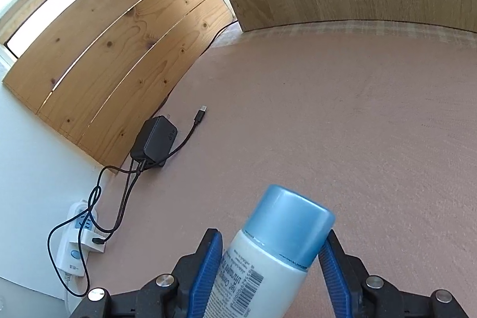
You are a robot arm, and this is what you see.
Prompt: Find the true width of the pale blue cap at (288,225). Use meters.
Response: 0.033

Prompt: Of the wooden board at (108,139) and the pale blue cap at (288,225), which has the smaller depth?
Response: pale blue cap

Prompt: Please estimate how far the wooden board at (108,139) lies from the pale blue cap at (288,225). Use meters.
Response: 0.378

